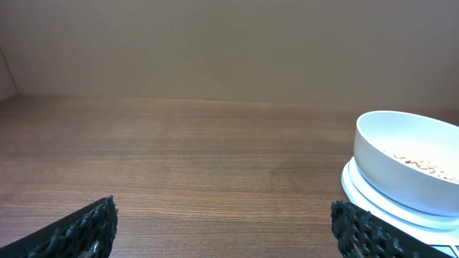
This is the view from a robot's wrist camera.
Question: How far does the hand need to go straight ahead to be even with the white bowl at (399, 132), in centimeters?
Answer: around 24.9 centimeters

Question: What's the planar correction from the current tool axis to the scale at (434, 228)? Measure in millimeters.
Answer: right: 233 millimeters, down: 145 millimeters

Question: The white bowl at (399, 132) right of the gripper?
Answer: yes

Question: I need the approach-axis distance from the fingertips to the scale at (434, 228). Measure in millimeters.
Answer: around 116 millimeters

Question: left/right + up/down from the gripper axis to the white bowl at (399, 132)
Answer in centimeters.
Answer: right: 26.2 centimeters, down: 9.0 centimeters

